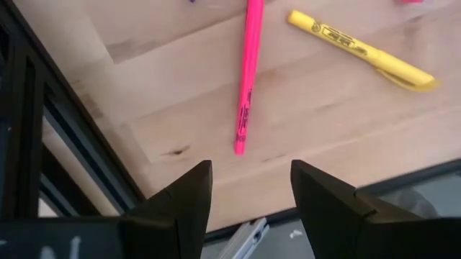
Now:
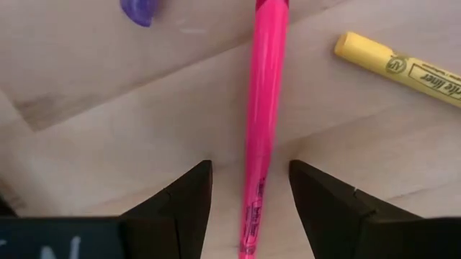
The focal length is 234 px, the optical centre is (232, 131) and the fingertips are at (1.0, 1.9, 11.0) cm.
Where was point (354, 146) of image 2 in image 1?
[298, 74]
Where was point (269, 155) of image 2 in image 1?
[253, 76]
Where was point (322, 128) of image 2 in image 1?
[282, 63]
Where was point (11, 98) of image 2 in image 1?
[104, 42]
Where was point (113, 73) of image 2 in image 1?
[168, 29]
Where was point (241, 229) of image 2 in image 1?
[235, 124]
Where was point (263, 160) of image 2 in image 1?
[252, 76]
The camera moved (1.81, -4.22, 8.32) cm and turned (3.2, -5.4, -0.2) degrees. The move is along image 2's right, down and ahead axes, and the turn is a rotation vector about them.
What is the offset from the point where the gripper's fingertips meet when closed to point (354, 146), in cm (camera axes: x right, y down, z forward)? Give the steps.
Match in image 1: (298, 74)
Lens distortion: small
Corrected for the turn = (298, 74) rotated by (-3.2, 5.4, 0.2) degrees = (322, 86)
Parallax in y = 86 - 146 = -60 px
Pixels from centre = 86 - 131 = -45 px
Depth = (focal length · move down - pixels from centre · move ahead) / parallax = (234 · (-4.22) - (-45) · 8.32) / (-60) = (-987.48 - (-374.4)) / (-60) = -613.08 / (-60) = 10.2 cm
Right of the camera = (x - centre x) · depth / focal length = (354 - 232) · 10.2 / 234 = 5.3 cm
Down from the camera = (y - centre y) · depth / focal length = (146 - 131) · 10.2 / 234 = 0.7 cm
From the fingertips = (right, down, depth) - fingertips = (5.3, 0.7, 10.2) - (1.0, 1.9, 11.0) = (4.3, -1.2, -0.8) cm
Between the fingers? maybe
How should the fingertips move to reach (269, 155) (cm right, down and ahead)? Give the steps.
Match in image 1: (253, 76)
Lens distortion: small
Corrected for the turn = (253, 76) rotated by (-3.2, 5.4, 0.2) degrees = (275, 89)
Parallax in y = 89 - 155 = -66 px
Pixels from centre = 89 - 131 = -42 px
Depth = (focal length · move down - pixels from centre · move ahead) / parallax = (234 · (-4.22) - (-42) · 8.32) / (-66) = (-987.48 - (-349.44)) / (-66) = -638.04 / (-66) = 9.7 cm
Right of the camera = (x - centre x) · depth / focal length = (269 - 232) · 9.7 / 234 = 1.5 cm
Down from the camera = (y - centre y) · depth / focal length = (155 - 131) · 9.7 / 234 = 1.0 cm
From the fingertips = (right, down, depth) - fingertips = (1.5, 1.0, 9.7) - (1.0, 1.9, 11.0) = (0.5, -0.9, -1.3) cm
Between the fingers? maybe
